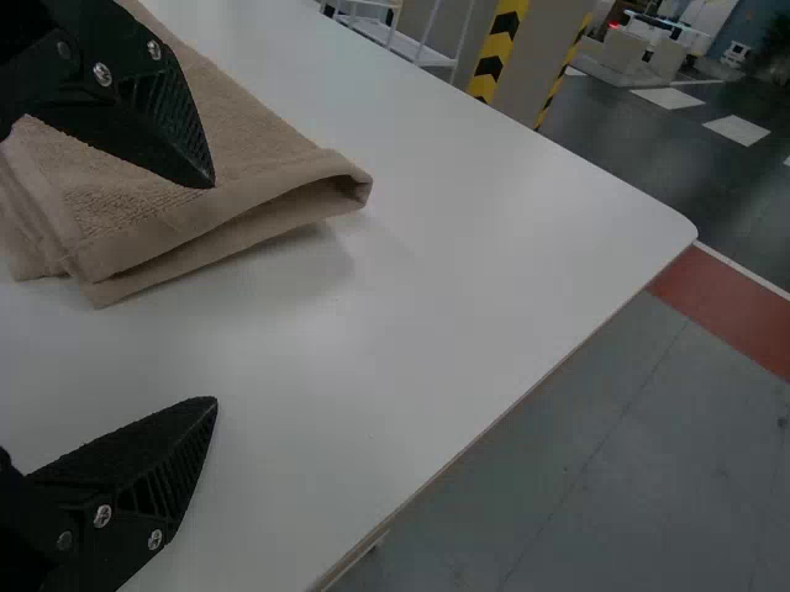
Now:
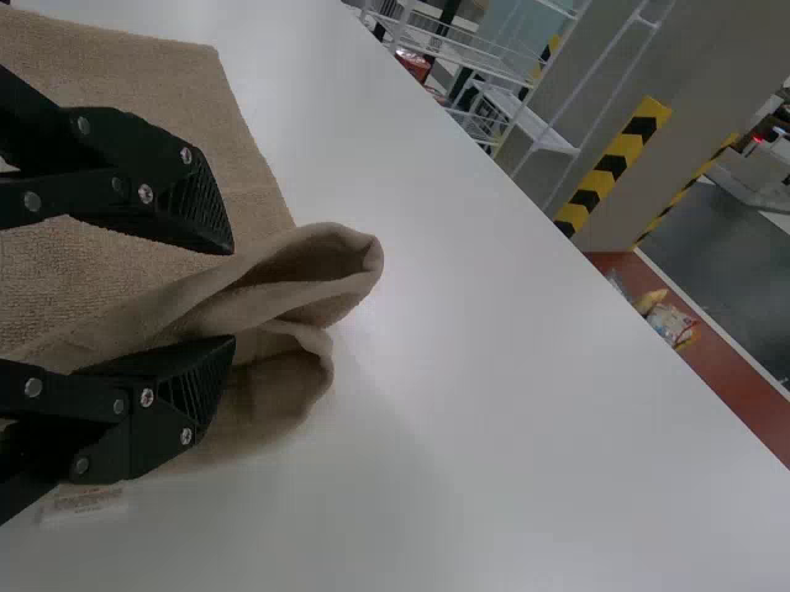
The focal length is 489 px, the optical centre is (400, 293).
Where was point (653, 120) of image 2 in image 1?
[514, 14]
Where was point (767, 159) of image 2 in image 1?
[625, 41]
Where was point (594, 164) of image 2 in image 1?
[474, 69]
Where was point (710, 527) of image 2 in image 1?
[609, 229]
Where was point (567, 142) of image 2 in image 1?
[443, 55]
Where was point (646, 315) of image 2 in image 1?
hidden
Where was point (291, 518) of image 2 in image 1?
[309, 246]
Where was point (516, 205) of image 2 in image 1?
[410, 71]
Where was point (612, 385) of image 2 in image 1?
[520, 167]
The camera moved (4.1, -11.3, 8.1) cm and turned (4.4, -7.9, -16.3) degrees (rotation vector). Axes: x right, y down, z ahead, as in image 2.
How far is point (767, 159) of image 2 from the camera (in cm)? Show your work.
In image 1: (625, 41)
Lens distortion: small
Corrected for the turn = (625, 41) rotated by (-4.4, 7.9, 16.3) degrees = (765, 153)
Parallax in y = 153 - 159 = -6 px, too small to triangulate
Depth by eye ≈ 551.6 cm
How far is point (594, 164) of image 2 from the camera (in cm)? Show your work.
In image 1: (474, 69)
Lens distortion: small
Corrected for the turn = (474, 69) rotated by (-4.4, 7.9, 16.3) degrees = (597, 144)
Parallax in y = 144 - 164 = -20 px
Pixels from centre = 144 - 293 = -149 px
Depth = (focal length · move down - pixels from centre · move ahead) / parallax = (489 · (-11.3) - (-149) · 8.1) / (-20) = (-5525.7 - (-1206.9)) / (-20) = -4318.8 / (-20) = 215.9 cm
